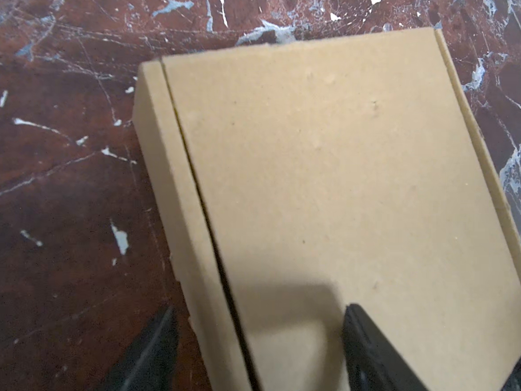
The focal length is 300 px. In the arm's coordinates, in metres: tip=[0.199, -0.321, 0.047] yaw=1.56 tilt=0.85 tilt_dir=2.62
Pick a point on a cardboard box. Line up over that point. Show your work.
Cardboard box: pixel (330, 195)
Where the gripper would land: (259, 321)
Offset right in the picture ≈ 0.022 m
Offset up in the picture ≈ 0.037 m
Picture right, in the arm's axes = (cos(yaw), sin(yaw)) = (cos(1.56), sin(1.56)) = (0.011, 1.000)
Picture up, in the arm's axes = (-sin(yaw), cos(yaw)) = (-1.000, 0.011)
Move = offset right * picture right + offset up * picture up = 0.022 * (0.011, 1.000) + 0.037 * (-1.000, 0.011) = (-0.037, 0.022) m
Target = tip + move = (0.199, -0.321) + (-0.037, 0.022) = (0.162, -0.299) m
Distance to move = sqrt((-0.037)^2 + 0.022^2) = 0.043 m
Lined up to begin with (within 0.02 m)? 0.043 >= 0.02, so no
